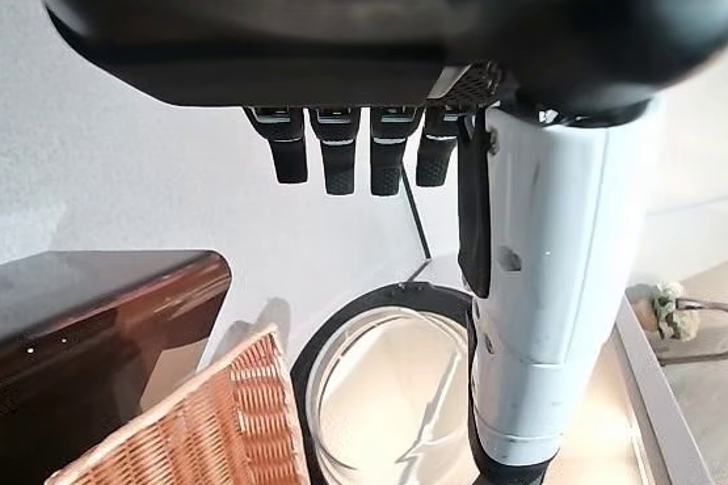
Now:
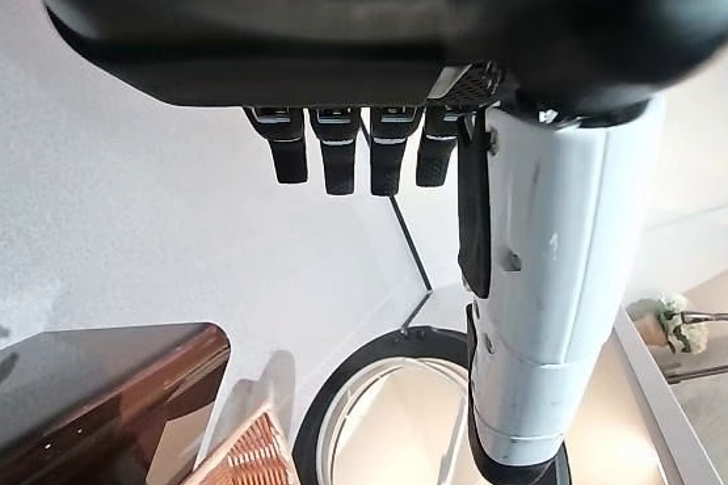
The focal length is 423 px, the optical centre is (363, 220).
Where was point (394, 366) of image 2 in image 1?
[391, 315]
